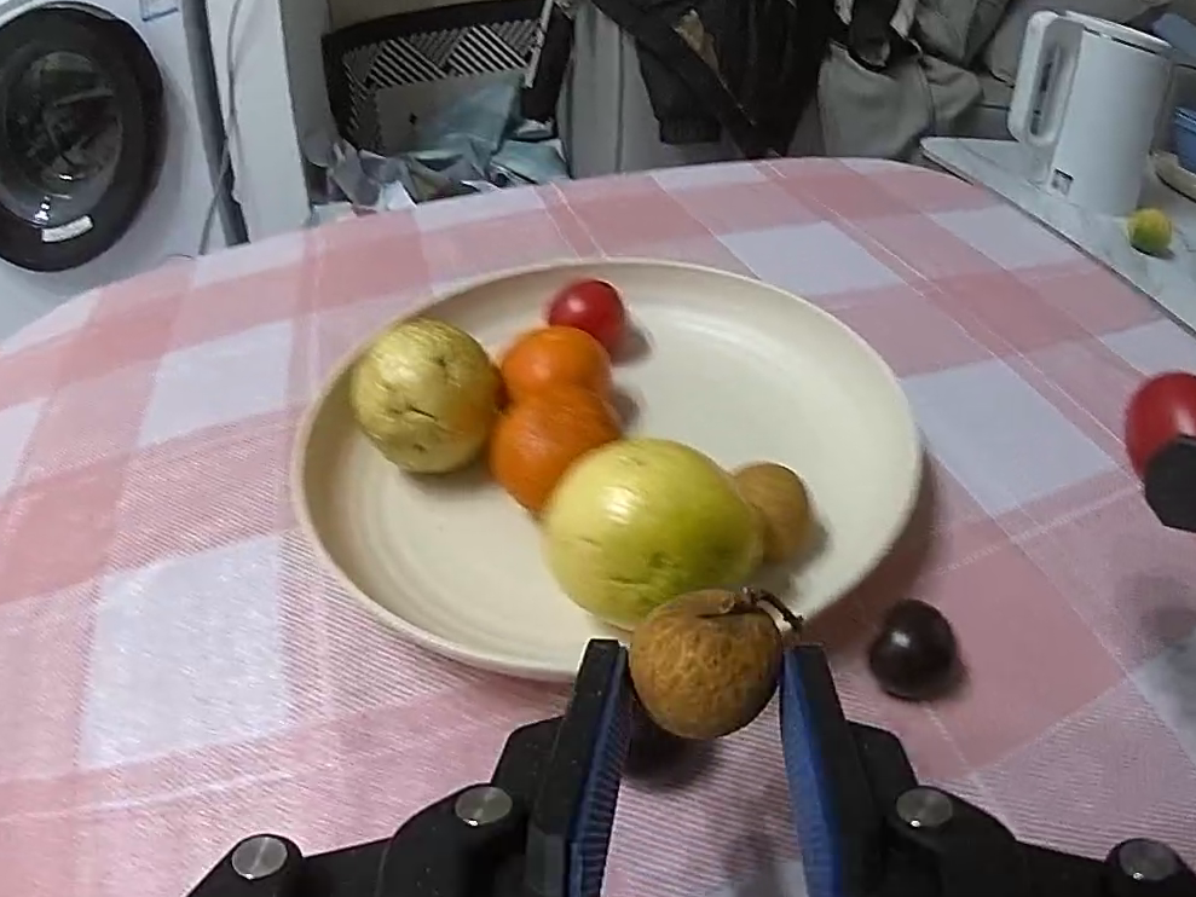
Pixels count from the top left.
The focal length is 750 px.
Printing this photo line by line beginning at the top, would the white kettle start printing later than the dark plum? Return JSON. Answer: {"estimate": "no"}
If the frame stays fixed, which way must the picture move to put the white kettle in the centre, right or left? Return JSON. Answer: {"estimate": "left"}
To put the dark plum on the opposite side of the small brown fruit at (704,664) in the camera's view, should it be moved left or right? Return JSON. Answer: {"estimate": "left"}
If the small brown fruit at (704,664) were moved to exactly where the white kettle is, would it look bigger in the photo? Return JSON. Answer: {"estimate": "no"}
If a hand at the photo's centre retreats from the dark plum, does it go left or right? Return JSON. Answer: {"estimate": "left"}
